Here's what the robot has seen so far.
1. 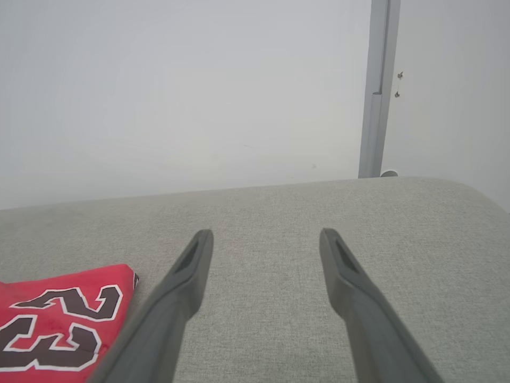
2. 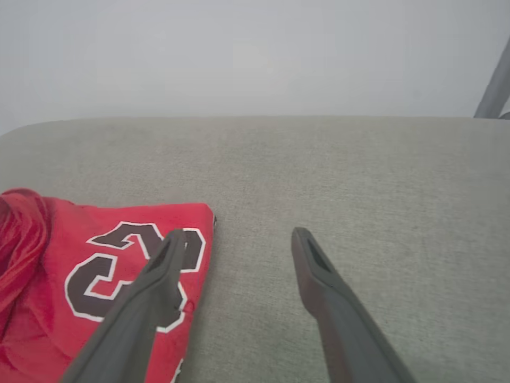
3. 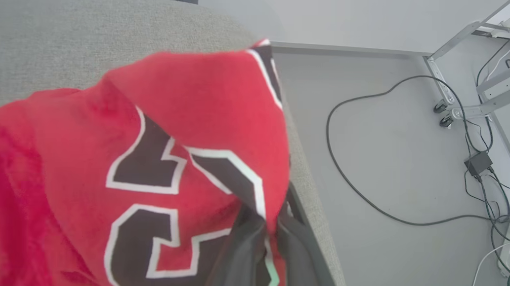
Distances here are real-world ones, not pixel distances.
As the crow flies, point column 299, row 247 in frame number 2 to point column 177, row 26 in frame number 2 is 20in.
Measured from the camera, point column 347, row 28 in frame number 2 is 17in away.
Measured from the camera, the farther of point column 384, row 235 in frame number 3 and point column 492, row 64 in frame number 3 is point column 492, row 64 in frame number 3.
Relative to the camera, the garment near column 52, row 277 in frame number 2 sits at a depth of 7in.
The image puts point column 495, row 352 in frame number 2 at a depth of 6in.
